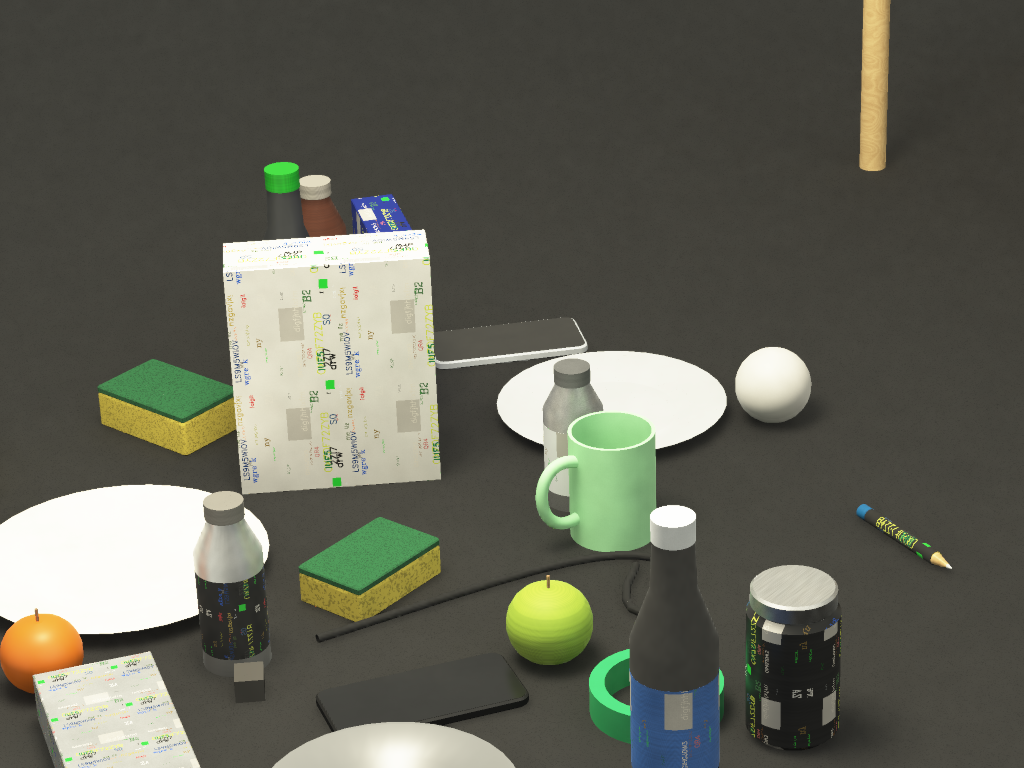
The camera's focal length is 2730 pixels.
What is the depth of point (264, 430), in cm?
229.4
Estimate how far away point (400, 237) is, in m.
2.28
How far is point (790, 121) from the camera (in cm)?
307.1
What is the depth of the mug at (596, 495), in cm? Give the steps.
Actual size ≈ 11.3 cm
Opposite edges: (596, 412), (596, 550)
Size in pixels = 550 - 412 = 138 px
Distance from the camera = focal length × actual size / size in pixels = 2730 × 11.3 / 138 = 223.5 cm
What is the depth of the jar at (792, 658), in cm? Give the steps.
Actual size ≈ 13.1 cm
Opposite edges: (792, 750), (794, 565)
Size in pixels = √((794 - 792)² + (750 - 565)²) = 185 px
Distance from the camera = focal length × actual size / size in pixels = 2730 × 13.1 / 185 = 193.3 cm
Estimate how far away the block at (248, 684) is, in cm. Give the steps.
Actual size ≈ 3.0 cm
Opposite edges: (247, 662), (250, 701)
Size in pixels = √((250 - 247)² + (701 - 662)²) = 39 px
Distance from the camera = focal length × actual size / size in pixels = 2730 × 3.0 / 39 = 210.0 cm
